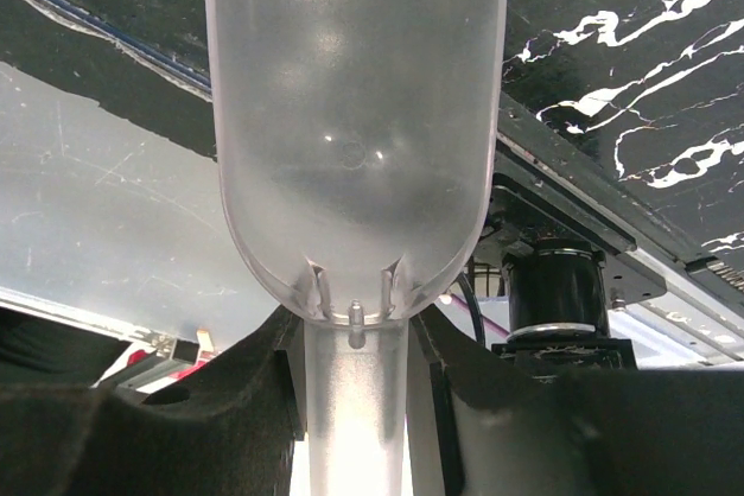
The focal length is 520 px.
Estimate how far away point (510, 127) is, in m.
0.263
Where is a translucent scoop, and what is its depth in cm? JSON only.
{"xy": [355, 23], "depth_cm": 9.7}
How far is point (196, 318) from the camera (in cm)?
57.3
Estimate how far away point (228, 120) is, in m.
0.105
